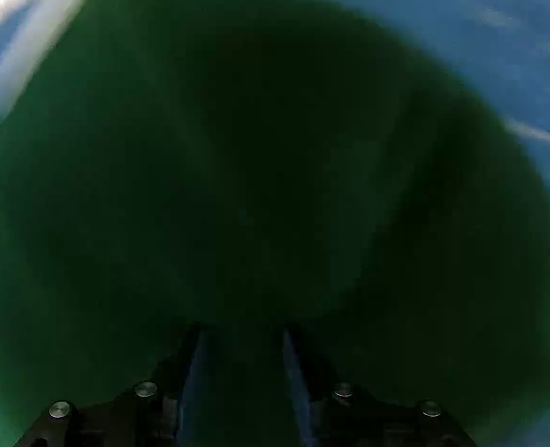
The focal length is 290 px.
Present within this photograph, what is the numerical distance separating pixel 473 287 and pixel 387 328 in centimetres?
4.7

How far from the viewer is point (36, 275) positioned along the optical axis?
0.336 ft

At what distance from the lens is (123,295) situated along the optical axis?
0.11 metres

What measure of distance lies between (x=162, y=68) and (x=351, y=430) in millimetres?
136

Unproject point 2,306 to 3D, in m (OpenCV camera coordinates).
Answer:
(-0.146, 0.040, 0.101)

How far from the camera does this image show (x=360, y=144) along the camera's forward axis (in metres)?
0.11

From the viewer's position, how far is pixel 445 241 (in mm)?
111

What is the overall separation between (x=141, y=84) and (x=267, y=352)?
119mm

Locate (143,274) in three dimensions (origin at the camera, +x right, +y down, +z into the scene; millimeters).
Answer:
(-52, 20, 106)

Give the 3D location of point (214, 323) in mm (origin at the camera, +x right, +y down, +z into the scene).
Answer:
(-23, 39, 109)

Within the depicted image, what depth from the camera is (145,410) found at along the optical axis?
6.3 cm

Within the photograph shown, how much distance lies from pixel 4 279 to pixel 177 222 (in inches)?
4.17

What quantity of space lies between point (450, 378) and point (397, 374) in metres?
0.03

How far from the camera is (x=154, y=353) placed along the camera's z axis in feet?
0.35

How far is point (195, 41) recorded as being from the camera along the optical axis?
9.7 cm

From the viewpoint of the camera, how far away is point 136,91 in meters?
0.10

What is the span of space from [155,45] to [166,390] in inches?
4.95

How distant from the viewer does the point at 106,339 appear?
0.11 metres
